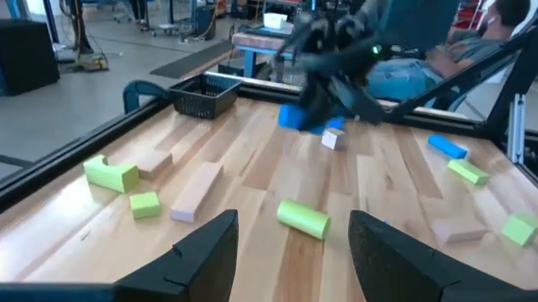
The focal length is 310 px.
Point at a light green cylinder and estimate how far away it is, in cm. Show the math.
Position in the image: (297, 215)
Endpoints: (278, 208), (328, 228)
Span in pixels = sqrt((328 - 278)**2 + (228 - 208)**2) = 54 px
Actual span ~ 6.5 cm
Depth = focal length * actual span / span in pixels = 310 * 6.5 / 54 = 37.3 cm
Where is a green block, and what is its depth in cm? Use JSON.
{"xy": [467, 170], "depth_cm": 53.6}
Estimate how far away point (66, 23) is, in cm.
402.1
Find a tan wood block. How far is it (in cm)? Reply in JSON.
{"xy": [188, 203], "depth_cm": 38.4}
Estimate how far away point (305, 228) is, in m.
0.365
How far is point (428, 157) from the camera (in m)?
0.598
